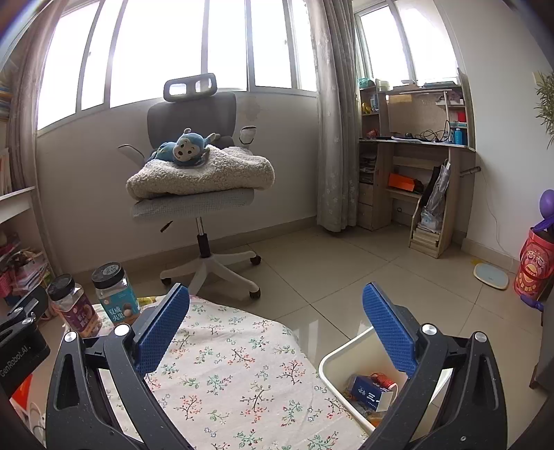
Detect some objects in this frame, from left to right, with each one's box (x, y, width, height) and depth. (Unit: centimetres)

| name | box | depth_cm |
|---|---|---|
| plastic jar with black lid | [92, 262, 48, 63] | 37.1 |
| gray office chair | [122, 74, 139, 225] | 101.3 |
| cream fleece blanket | [126, 145, 149, 55] | 69.0 |
| blue plush toy | [148, 128, 69, 39] | 68.2 |
| gray curtain | [306, 0, 55, 232] | 147.9 |
| white plastic bin | [319, 327, 134, 107] | 40.0 |
| wooden desk | [358, 139, 116, 119] | 152.6 |
| orange box | [388, 173, 28, 19] | 144.5 |

